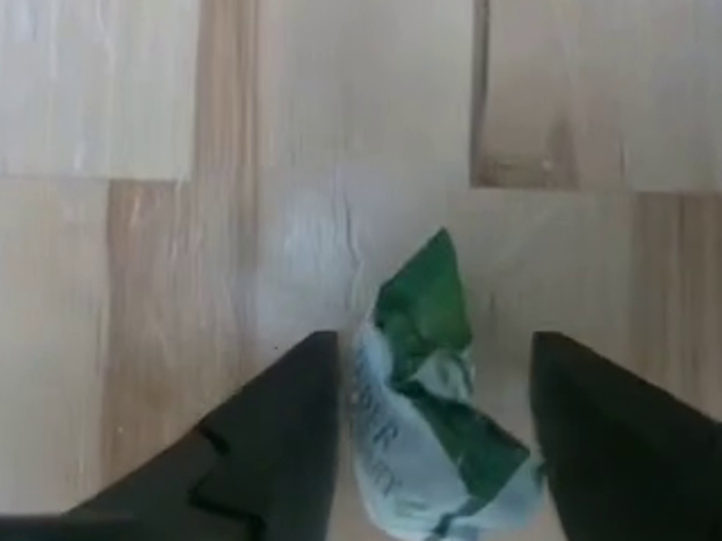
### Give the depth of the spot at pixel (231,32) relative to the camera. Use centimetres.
11.7

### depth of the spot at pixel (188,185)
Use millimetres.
116

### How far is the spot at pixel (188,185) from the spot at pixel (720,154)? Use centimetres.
8.3

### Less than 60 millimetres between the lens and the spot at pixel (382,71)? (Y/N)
N

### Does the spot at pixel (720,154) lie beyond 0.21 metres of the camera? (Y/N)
N

